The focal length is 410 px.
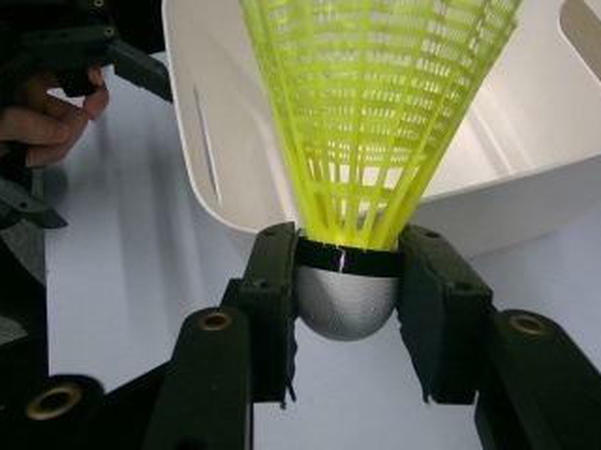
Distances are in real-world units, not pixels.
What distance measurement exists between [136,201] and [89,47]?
14.0cm

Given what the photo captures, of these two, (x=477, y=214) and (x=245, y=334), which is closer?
(x=245, y=334)

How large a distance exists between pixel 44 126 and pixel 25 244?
1.006m

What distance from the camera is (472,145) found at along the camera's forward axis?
0.347m

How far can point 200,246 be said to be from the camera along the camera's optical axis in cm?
32.5

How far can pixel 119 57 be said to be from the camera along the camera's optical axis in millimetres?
231

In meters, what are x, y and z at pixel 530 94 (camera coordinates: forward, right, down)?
(0.318, 0.182, -0.103)

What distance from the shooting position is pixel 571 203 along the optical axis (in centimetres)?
24.0

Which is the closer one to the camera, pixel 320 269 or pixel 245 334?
pixel 245 334

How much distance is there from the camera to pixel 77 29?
0.229 m

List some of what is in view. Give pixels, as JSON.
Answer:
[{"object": "mesh skirt", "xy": [378, 113]}]

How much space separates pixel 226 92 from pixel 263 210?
0.311 ft

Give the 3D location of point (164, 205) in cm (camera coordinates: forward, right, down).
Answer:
(34.2, -11.3, -1.6)

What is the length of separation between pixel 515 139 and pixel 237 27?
9.46 inches

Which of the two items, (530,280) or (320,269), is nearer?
(320,269)

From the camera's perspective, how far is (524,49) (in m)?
0.314

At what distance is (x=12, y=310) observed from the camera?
46.8cm

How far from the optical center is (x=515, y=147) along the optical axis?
0.338m
